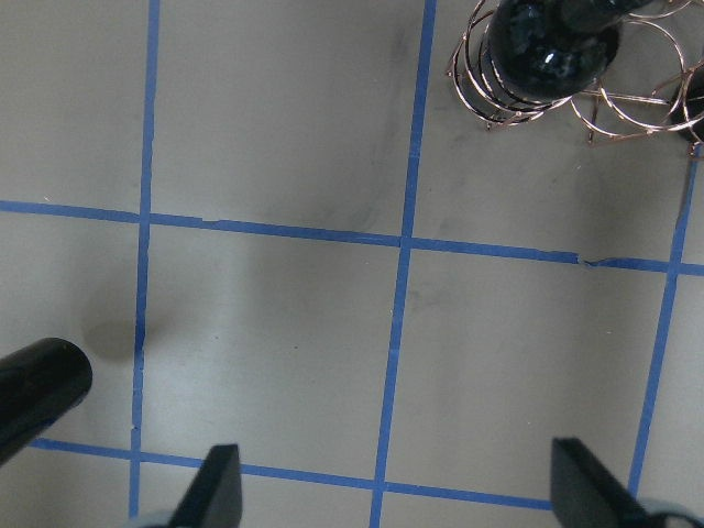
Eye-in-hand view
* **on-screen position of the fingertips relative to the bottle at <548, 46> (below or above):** below
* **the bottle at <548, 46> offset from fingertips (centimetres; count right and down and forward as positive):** 9, -16, 12
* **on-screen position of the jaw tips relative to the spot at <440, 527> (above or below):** above
